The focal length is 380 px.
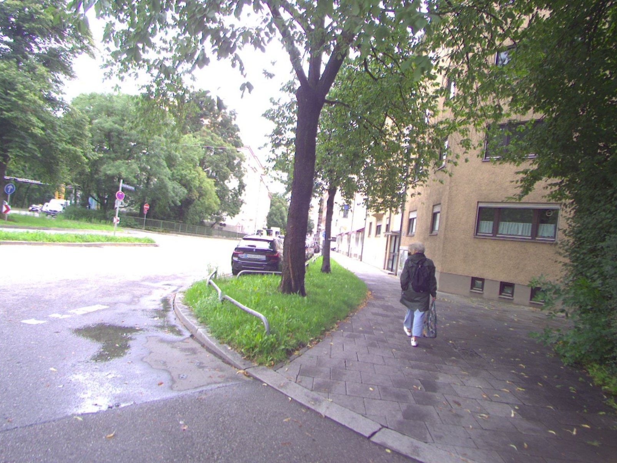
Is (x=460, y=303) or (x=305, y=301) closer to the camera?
(x=305, y=301)

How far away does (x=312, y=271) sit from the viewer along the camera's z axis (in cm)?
1477

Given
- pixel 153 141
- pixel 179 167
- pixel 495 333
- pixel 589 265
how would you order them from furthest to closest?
pixel 179 167, pixel 153 141, pixel 495 333, pixel 589 265

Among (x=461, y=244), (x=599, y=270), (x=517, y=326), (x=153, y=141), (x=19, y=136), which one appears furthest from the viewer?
(x=19, y=136)

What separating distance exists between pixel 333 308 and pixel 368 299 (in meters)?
3.29

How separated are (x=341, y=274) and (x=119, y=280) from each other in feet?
27.6

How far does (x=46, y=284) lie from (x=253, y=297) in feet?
13.5

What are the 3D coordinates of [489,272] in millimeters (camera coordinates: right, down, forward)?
(6538, 1421, 13734)

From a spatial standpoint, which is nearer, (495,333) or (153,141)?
(495,333)

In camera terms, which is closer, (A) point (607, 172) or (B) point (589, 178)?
(A) point (607, 172)

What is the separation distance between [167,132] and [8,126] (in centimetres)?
2026

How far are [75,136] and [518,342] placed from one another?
27307mm

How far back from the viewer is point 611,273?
16.3 ft

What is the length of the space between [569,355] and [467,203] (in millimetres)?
9268

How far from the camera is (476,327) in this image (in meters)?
8.07

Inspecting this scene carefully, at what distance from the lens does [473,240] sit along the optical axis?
14.2 m

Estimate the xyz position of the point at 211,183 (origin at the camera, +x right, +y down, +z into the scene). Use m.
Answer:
(-13.06, -6.24, 51.54)

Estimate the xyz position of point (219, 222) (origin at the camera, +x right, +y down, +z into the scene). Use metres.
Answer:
(-15.92, -1.48, 68.55)

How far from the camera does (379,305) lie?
9517 millimetres

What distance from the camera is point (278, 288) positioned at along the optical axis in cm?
823

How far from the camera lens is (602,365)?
576 cm

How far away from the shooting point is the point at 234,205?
63.4 m

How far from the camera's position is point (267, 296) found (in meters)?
6.98
